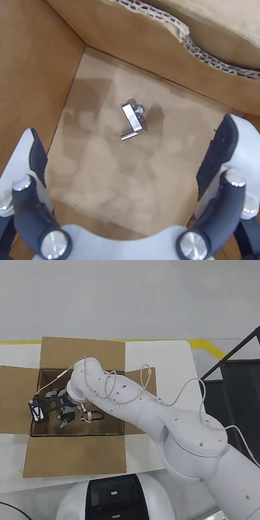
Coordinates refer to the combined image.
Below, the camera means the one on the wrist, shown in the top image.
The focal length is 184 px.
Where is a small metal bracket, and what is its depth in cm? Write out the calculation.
Position in the image: (133, 119)
Edges: (133, 99), (133, 136)
Apparent size = 136 − 99 = 37 px
Actual size ≈ 4.5 cm
Distance from the camera = focal length × actual size ÷ apparent size = 184 × 4.5 ÷ 37 = 22.4 cm
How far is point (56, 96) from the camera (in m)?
0.20
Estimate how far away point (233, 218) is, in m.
0.06
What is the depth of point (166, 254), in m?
0.05
